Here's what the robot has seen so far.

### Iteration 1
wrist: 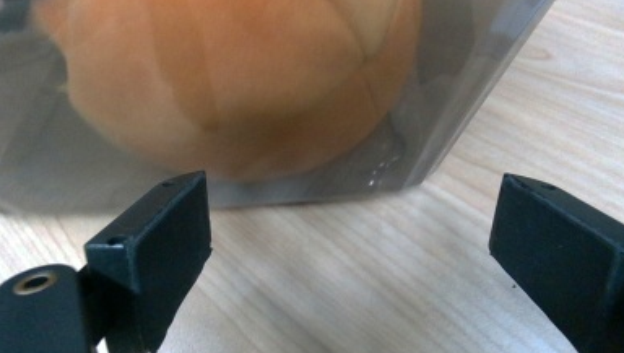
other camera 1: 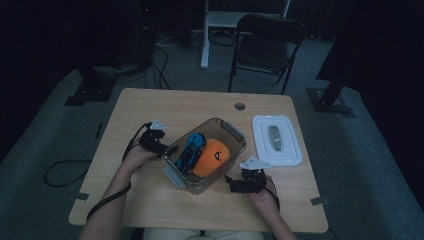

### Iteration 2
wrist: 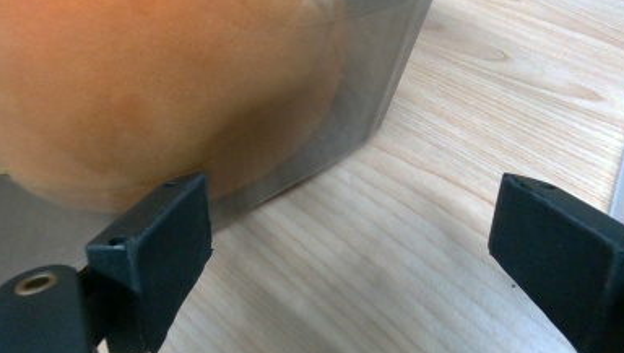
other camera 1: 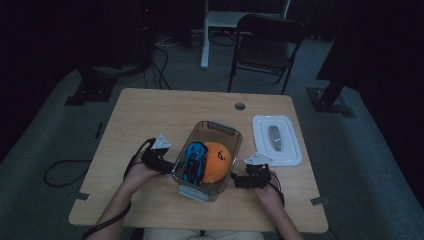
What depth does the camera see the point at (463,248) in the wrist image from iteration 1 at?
Relative to the camera, the point at (463,248) in the wrist image from iteration 1 sits at a depth of 0.134 m.
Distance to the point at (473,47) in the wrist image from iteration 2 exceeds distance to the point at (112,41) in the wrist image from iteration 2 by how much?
Behind the point at (112,41) in the wrist image from iteration 2, at a greater camera distance, sits the point at (473,47) in the wrist image from iteration 2, by 0.124 m.
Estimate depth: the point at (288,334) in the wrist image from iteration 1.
The depth of the point at (288,334) in the wrist image from iteration 1 is 0.118 m.
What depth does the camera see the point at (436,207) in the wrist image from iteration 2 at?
The point at (436,207) in the wrist image from iteration 2 lies at roughly 0.145 m from the camera.
